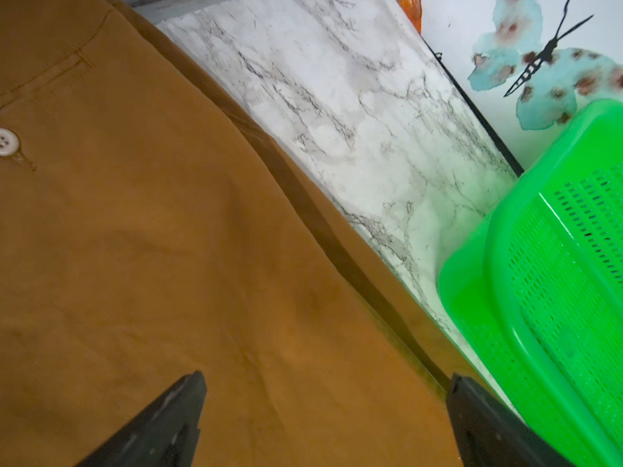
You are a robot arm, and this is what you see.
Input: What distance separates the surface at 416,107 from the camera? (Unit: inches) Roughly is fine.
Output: Around 11 in.
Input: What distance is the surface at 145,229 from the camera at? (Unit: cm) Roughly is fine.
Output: Around 16 cm.
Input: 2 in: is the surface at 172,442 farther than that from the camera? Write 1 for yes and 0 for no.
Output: 1
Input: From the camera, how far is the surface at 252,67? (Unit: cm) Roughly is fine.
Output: Around 24 cm.
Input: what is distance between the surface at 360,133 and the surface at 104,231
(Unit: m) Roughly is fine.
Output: Around 0.22 m.
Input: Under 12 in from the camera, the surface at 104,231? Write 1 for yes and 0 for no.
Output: 1
